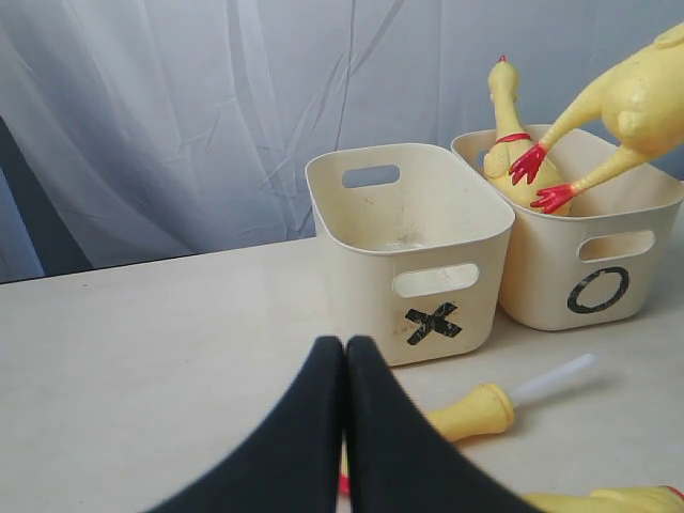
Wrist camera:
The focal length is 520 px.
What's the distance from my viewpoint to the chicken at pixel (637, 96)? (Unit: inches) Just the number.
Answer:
16.8
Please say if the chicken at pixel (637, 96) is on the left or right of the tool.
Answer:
right
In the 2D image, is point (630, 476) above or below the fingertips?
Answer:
below
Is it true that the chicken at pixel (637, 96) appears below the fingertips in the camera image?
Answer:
no
